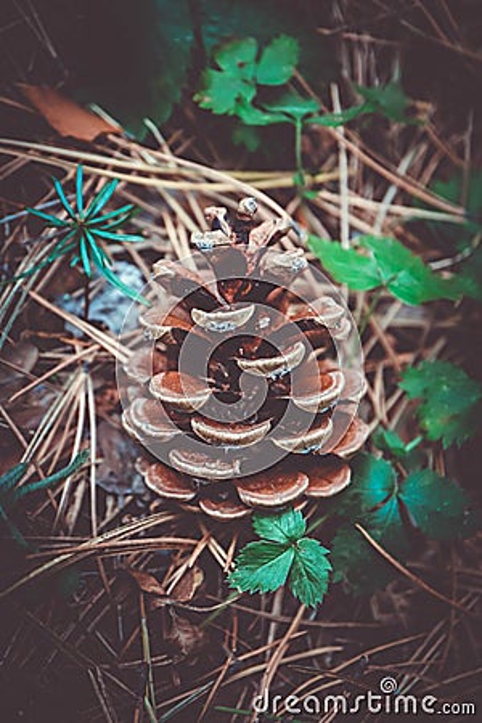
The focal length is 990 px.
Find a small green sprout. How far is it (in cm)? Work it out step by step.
Pixel: (89, 232)
Edge pixels: (55, 179), (145, 304)
Apparent size = √((145 - 55)² + (304 - 179)²) = 154 px
Real size ≈ 3.8 cm
Distance from the camera = focal length · real size / apparent size = 990 · 3.8 / 154 = 24.4 cm
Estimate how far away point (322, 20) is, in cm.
28.0
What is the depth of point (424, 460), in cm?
25.7
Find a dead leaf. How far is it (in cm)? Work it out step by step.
Pixel: (66, 114)
Edge pixels: (18, 85), (119, 132)
Apparent size = √((119 - 18)² + (132 - 85)²) = 111 px
Real size ≈ 2.9 cm
Distance from the camera = focal length · real size / apparent size = 990 · 2.9 / 111 = 25.9 cm
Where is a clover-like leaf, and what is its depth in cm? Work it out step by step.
Pixel: (384, 269)
Edge pixels: (310, 246), (460, 293)
Apparent size = √((460 - 310)² + (293 - 246)²) = 157 px
Real size ≈ 4.1 cm
Distance from the camera = focal length · real size / apparent size = 990 · 4.1 / 157 = 25.9 cm
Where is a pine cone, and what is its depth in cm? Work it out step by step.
Pixel: (243, 375)
Edge pixels: (240, 204), (249, 510)
Apparent size = √((249 - 240)² + (510 - 204)²) = 306 px
Real size ≈ 6.9 cm
Distance from the camera = focal length · real size / apparent size = 990 · 6.9 / 306 = 22.3 cm
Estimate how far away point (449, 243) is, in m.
0.29
